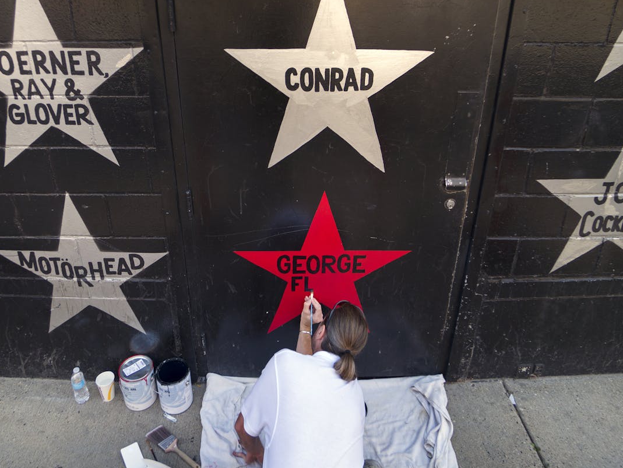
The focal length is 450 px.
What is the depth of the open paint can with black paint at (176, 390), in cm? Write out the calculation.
Endpoints: (170, 358), (178, 414)
Physical size ≈ 32.8 cm
Size in the image = sqrt((178 - 170)^2 + (414 - 358)^2) = 57 px
Depth = focal length * physical size / size in the image = 450 * 32.8 / 57 = 258.9 cm
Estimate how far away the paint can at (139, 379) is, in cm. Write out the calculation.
Endpoints: (134, 355), (140, 411)
Physical size ≈ 32.8 cm
Size in the image = sqrt((140 - 134)^2 + (411 - 355)^2) = 56 px
Depth = focal length * physical size / size in the image = 450 * 32.8 / 56 = 263.6 cm
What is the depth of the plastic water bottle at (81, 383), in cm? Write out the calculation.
Endpoints: (73, 367), (84, 403)
Physical size ≈ 21.9 cm
Size in the image = sqrt((84 - 73)^2 + (403 - 367)^2) = 38 px
Depth = focal length * physical size / size in the image = 450 * 21.9 / 38 = 259.3 cm
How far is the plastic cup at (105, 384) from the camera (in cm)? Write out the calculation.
Endpoints: (104, 371), (105, 402)
Physical size ≈ 18.4 cm
Size in the image = sqrt((105 - 104)^2 + (402 - 371)^2) = 31 px
Depth = focal length * physical size / size in the image = 450 * 18.4 / 31 = 267.1 cm
